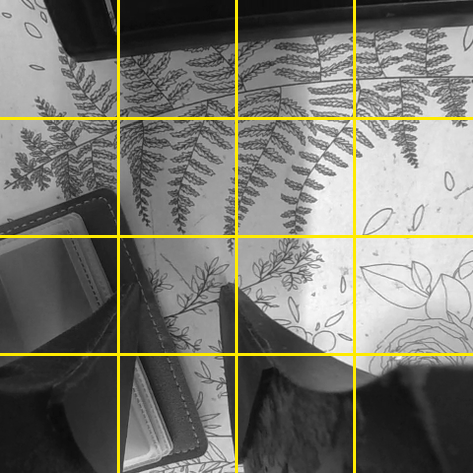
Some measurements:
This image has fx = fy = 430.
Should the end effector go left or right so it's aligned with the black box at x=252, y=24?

right

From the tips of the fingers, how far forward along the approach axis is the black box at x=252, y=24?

about 1.2 in

